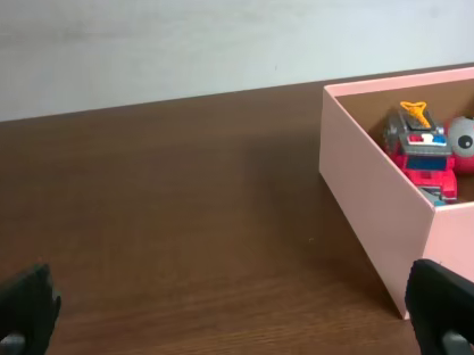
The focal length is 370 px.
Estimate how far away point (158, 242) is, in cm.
34.4
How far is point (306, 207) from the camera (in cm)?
36.7
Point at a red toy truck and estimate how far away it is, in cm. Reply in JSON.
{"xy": [417, 148], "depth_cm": 31.7}
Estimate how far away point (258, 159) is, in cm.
44.8
